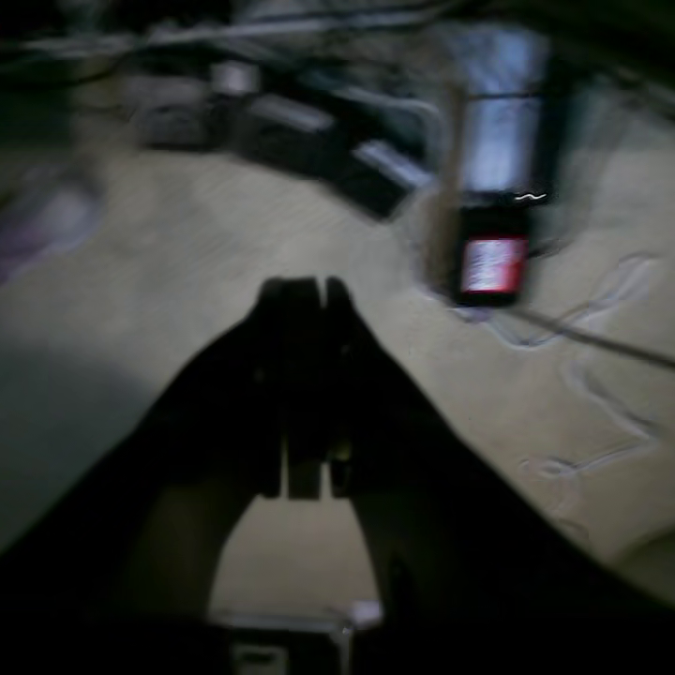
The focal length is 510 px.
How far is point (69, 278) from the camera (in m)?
0.775
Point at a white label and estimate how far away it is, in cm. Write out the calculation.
Position in the image: (490, 254)
Edges: (464, 265), (517, 265)
Apparent size = 517 - 464 = 53 px
True size ≈ 6.6 cm
Distance from the camera = focal length · true size / apparent size = 510 · 6.6 / 53 = 63.5 cm
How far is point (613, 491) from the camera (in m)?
0.935
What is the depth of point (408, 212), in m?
0.675
